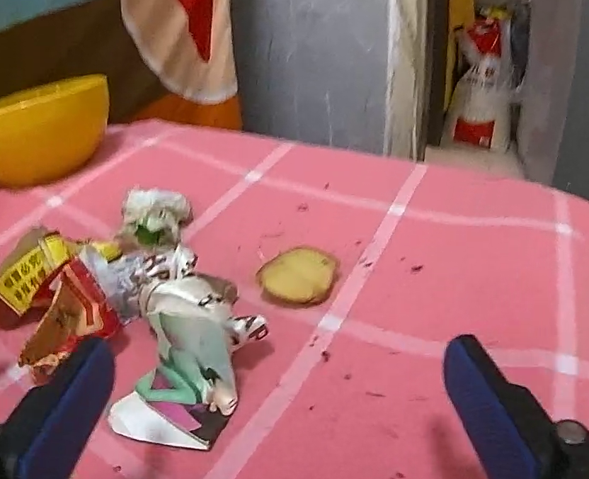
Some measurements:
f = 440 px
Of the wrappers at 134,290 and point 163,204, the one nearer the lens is the wrappers at 134,290.
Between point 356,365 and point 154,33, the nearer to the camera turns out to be point 356,365.
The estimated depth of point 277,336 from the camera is 18.4 cm.
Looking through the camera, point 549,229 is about 21.7 cm away.
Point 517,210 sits 24.1 cm from the camera.
